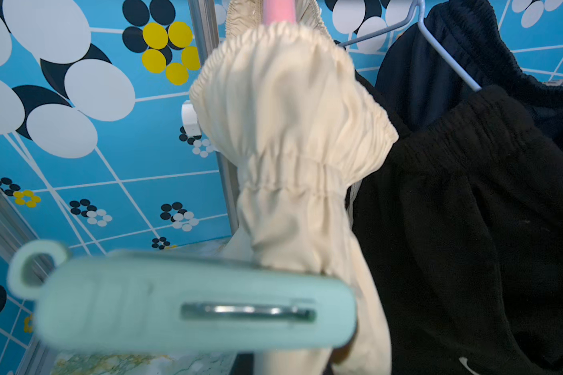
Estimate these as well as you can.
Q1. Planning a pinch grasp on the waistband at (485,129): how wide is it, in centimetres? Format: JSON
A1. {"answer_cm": 4.3}

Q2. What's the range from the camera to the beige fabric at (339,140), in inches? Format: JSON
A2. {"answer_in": 3.0}

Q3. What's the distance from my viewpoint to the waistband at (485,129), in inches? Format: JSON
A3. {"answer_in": 7.0}

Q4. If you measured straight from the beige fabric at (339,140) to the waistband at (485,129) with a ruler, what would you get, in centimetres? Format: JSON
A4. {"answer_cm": 15.7}

